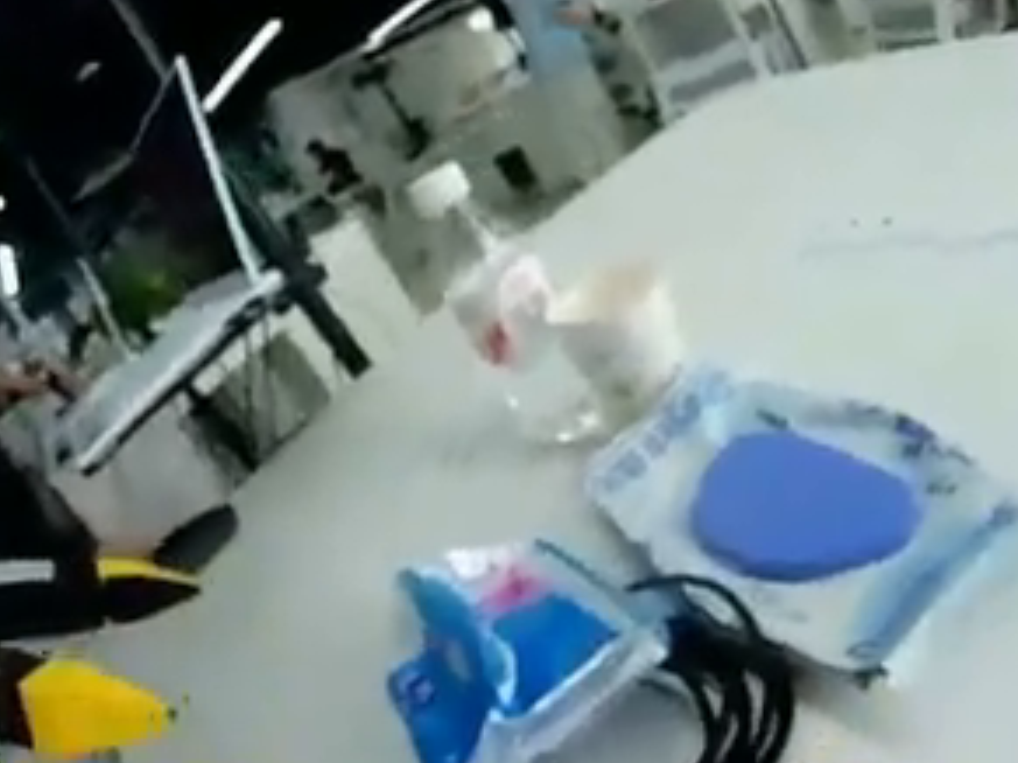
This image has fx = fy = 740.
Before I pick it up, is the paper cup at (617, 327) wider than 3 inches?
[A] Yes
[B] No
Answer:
[B]
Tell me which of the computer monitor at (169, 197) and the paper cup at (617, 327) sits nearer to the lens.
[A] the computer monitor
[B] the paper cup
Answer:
[B]
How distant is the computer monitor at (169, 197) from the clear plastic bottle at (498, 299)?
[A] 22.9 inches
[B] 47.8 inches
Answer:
[A]
